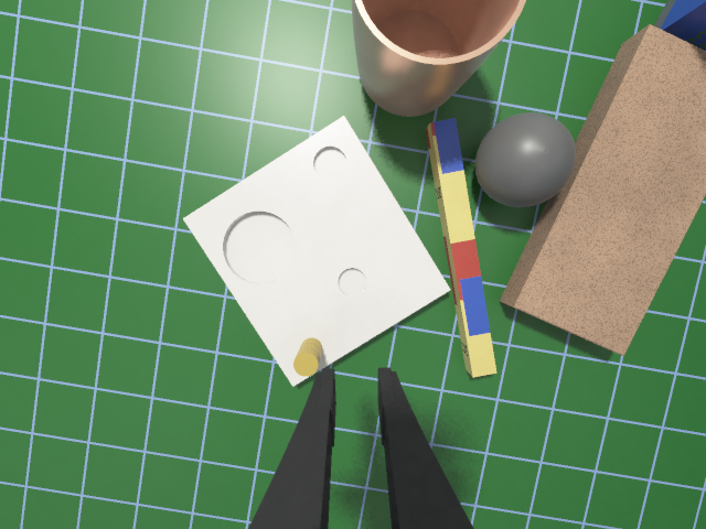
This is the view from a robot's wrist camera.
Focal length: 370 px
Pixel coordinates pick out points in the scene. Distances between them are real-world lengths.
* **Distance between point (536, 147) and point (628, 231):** 4 in
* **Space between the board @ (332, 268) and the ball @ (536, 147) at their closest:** 2 in
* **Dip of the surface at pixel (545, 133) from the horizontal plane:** 21 deg
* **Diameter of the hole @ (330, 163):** 1 in
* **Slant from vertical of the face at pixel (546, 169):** 69 deg
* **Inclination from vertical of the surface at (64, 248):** 90 deg
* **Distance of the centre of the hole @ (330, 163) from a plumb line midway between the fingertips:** 4 in
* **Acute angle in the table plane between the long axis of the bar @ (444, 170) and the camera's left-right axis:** 79 deg
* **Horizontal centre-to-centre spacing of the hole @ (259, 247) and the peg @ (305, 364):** 3 in
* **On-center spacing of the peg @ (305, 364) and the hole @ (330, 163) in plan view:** 5 in
